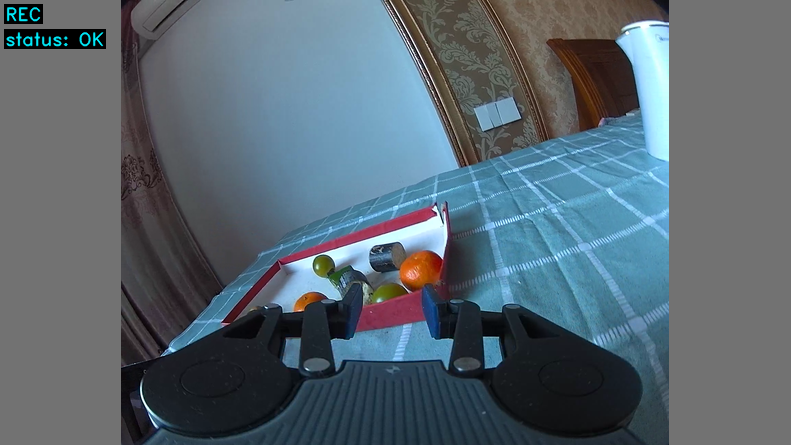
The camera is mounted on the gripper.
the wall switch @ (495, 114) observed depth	0.80 m
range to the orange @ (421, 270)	0.23 m
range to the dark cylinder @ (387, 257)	0.30 m
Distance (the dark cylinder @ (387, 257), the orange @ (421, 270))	0.07 m
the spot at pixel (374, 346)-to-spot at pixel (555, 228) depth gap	0.03 m
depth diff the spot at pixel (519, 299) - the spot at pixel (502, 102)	-0.61 m
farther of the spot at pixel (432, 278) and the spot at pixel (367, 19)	the spot at pixel (367, 19)
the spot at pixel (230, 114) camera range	0.85 m
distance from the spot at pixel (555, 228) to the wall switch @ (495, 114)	0.72 m
